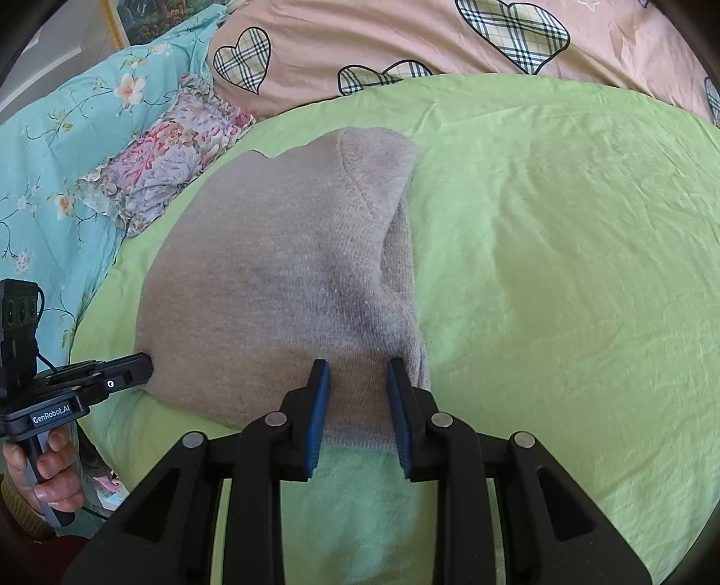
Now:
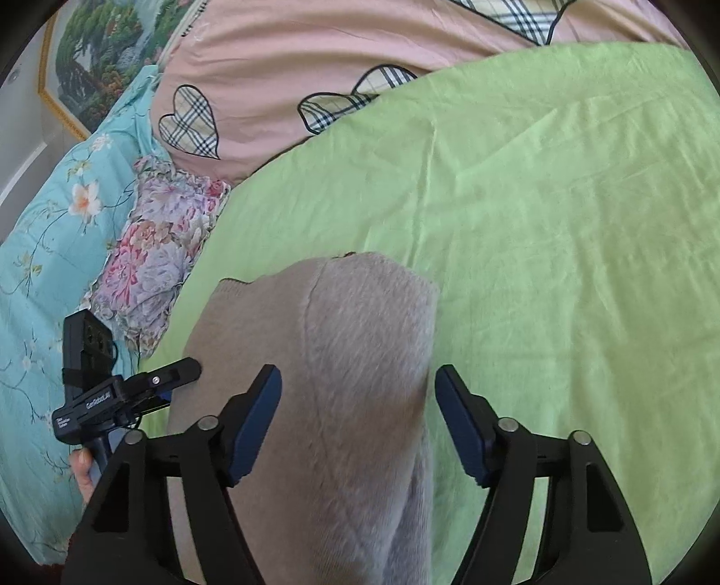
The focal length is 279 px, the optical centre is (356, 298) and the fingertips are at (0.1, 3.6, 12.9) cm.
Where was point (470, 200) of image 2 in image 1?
[447, 134]
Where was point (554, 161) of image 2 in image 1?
[508, 129]
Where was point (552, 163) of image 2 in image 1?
[507, 130]
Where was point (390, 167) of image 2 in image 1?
[399, 116]
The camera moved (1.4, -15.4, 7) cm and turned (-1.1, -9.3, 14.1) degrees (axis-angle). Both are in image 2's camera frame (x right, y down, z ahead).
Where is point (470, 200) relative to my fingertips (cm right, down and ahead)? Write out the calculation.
In image 1: (447, 134)
Lens distortion: too large to triangulate
Estimated depth ≈ 19.5 cm
Right of the camera ≈ 8.9 cm
Down from the camera ≈ -7.6 cm
From the fingertips = (right, down, depth) - fingertips = (8.9, -7.6, 19.5) - (0.1, 3.6, 12.9) = (8.8, -11.2, 6.6) cm
Would closing now pinch that exact spot? no
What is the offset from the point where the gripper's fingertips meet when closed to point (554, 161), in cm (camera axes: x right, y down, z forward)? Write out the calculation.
In image 1: (508, 129)
Lens distortion: too large to triangulate
Estimated depth ≈ 16.2 cm
Right of the camera ≈ 15.9 cm
Down from the camera ≈ -11.0 cm
From the fingertips = (right, down, depth) - fingertips = (15.9, -11.0, 16.2) - (0.1, 3.6, 12.9) = (15.8, -14.6, 3.3) cm
Would closing now pinch that exact spot? no
